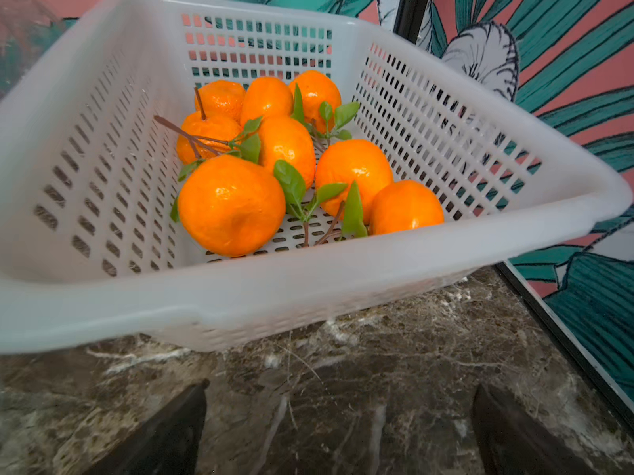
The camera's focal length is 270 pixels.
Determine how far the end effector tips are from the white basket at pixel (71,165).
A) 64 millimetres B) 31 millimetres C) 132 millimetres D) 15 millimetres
C) 132 millimetres
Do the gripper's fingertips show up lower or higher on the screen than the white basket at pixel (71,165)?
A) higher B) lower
B) lower
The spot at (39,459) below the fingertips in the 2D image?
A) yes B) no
A) yes
